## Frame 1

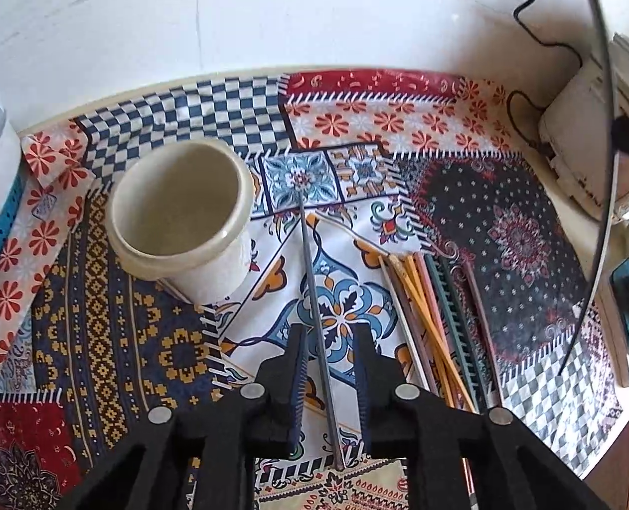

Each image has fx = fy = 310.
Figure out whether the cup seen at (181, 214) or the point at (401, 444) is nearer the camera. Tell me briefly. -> The point at (401, 444) sits closer.
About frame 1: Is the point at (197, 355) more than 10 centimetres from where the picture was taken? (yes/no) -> yes
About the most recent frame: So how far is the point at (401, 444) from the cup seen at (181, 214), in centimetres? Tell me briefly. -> My estimate is 18.4 centimetres.
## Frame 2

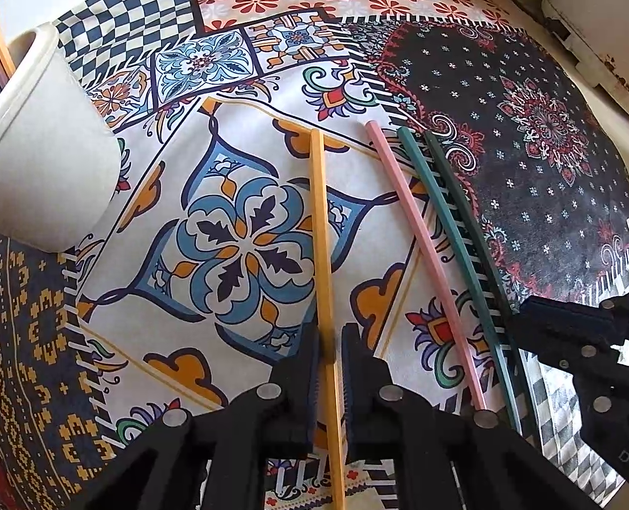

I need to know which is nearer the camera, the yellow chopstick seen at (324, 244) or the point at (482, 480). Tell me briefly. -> It looks like the point at (482, 480) is nearer.
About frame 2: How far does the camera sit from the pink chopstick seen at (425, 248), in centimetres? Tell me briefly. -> About 13.6 centimetres from the camera.
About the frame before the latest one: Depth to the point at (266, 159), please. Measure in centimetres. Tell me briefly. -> I'd estimate 29.0 centimetres.
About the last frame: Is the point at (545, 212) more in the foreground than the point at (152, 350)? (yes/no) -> no
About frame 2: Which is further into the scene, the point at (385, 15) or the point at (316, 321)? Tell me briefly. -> The point at (385, 15) is the more distant one.
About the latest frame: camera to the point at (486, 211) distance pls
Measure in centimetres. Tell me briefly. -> It's 14.9 centimetres away.
